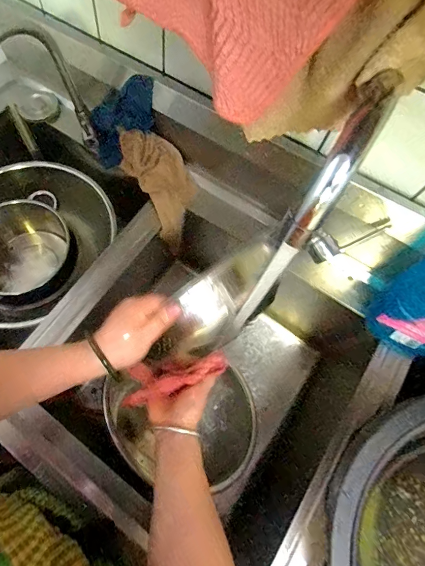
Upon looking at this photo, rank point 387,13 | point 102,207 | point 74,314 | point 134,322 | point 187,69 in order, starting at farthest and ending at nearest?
point 102,207, point 187,69, point 74,314, point 134,322, point 387,13

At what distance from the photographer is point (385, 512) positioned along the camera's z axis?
0.579 metres

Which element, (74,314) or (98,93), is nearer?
(74,314)

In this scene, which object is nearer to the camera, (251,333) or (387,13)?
(387,13)

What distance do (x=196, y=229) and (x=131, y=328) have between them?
0.322 m

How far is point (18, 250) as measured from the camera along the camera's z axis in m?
0.785

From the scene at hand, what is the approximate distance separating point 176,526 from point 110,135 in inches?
24.22

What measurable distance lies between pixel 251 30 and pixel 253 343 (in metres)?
0.646

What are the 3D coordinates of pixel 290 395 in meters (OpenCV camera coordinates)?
(0.148, 0.227, 0.788)

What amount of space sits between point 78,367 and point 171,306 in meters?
0.117

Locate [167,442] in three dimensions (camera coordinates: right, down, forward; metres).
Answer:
(-0.060, 0.188, 0.437)

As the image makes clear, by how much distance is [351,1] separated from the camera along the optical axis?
248mm

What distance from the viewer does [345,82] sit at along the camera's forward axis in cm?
30.6

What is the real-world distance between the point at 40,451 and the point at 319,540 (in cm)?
38.1

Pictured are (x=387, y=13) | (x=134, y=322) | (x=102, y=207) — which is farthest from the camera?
(x=102, y=207)

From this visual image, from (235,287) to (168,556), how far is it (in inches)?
10.51

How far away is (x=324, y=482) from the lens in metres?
0.527

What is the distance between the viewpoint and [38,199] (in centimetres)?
71.8

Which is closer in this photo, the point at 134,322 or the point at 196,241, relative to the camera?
the point at 134,322

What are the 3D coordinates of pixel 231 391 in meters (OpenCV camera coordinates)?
(0.026, 0.206, 0.720)

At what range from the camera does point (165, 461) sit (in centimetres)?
42.2

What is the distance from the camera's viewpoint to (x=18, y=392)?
1.096 ft

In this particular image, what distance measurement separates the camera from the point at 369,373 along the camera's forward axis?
0.596 meters
